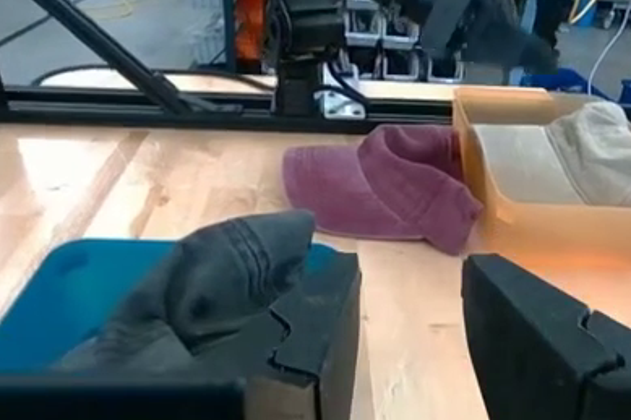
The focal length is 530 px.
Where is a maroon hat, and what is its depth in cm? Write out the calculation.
Location: (380, 188)
Opposite edges: (284, 161), (470, 194)
Apparent span = √((470 - 284)² + (194 - 161)²) = 189 px
True span ≈ 17.5 cm
Distance = focal length · true span / apparent span = 530 · 17.5 / 189 = 49.1 cm
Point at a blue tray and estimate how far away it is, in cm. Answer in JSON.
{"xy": [91, 270], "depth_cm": 34.1}
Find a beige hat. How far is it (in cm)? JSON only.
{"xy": [578, 161], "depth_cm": 49.5}
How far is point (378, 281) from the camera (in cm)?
42.6
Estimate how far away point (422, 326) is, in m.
0.385
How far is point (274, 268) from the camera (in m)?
0.269
